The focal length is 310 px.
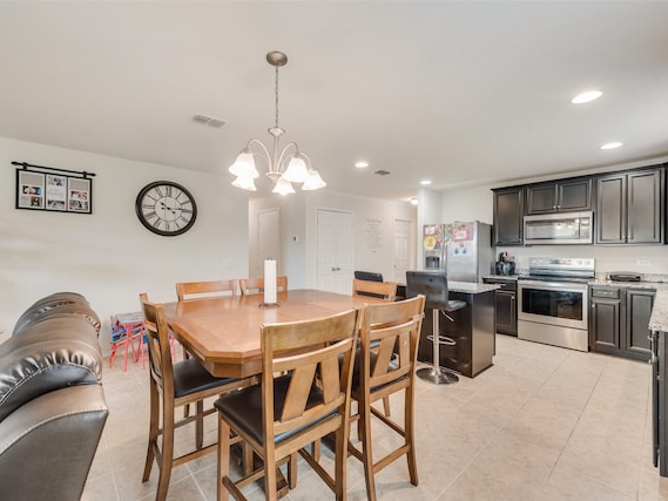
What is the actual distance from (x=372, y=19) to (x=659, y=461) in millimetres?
2725

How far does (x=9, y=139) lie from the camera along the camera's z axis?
285 cm

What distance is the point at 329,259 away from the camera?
5477 mm

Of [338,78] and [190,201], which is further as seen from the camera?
[190,201]

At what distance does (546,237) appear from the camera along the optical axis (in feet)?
14.2

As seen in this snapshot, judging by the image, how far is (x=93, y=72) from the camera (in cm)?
181

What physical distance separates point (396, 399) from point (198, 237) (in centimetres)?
310

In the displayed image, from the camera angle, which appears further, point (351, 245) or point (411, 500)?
point (351, 245)

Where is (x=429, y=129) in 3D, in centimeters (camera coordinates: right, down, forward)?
(84, -108, 278)

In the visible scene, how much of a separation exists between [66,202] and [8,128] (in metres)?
0.78

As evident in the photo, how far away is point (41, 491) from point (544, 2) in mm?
2383

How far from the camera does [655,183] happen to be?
3568 millimetres

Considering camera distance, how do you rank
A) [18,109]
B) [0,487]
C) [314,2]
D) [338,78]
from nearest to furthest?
[0,487] → [314,2] → [338,78] → [18,109]

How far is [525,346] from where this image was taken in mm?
3935

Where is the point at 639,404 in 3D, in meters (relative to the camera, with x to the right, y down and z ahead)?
(2.40, 1.21, 2.52)

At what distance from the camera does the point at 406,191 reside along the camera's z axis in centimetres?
563

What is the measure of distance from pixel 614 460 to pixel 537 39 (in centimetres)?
239

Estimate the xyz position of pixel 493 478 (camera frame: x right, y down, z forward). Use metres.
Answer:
(0.86, 1.24, 1.71)

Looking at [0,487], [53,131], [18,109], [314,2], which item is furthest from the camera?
[53,131]

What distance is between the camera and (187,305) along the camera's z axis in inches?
77.7

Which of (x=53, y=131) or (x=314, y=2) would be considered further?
(x=53, y=131)

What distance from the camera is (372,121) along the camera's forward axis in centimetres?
258

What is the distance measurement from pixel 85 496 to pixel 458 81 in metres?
3.12
